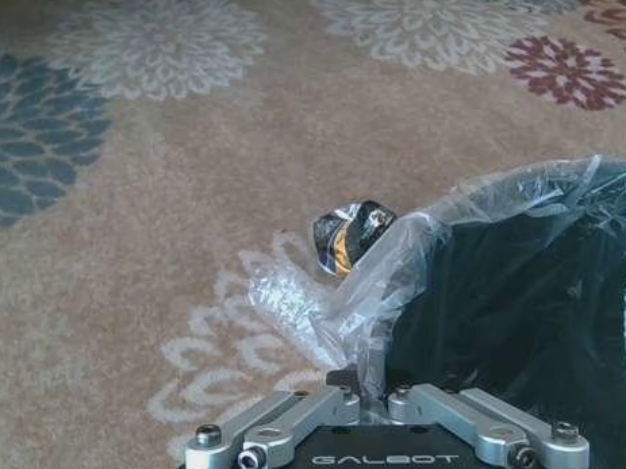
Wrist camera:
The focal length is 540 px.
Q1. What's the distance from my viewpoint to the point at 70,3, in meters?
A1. 0.932

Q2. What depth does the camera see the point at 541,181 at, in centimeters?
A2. 21.8

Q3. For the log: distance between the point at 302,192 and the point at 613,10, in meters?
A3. 0.831

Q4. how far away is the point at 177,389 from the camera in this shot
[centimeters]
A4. 50.8

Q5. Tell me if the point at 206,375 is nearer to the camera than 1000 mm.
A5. yes

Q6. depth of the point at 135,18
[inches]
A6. 36.1

